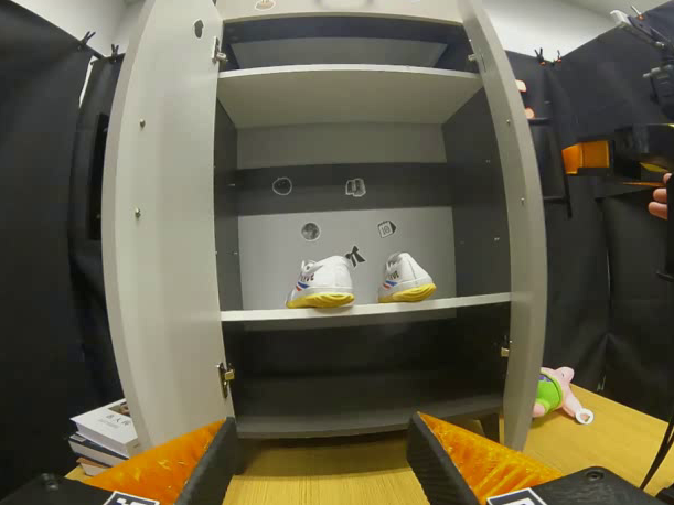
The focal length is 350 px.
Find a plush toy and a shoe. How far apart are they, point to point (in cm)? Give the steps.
Plush toy: at (555, 395), depth ≈ 54.2 cm
Shoe: at (324, 279), depth ≈ 50.0 cm
Offset across the image ≈ 51.2 cm
Depth offset = 54.2 − 50.0 = 4.2 cm
Distance = √(offset across the image² + depth offset²) = √(51.2² + 4.2²) = 51.4 cm
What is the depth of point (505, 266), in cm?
53.3
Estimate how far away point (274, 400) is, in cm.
56.7
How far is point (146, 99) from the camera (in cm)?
27.1
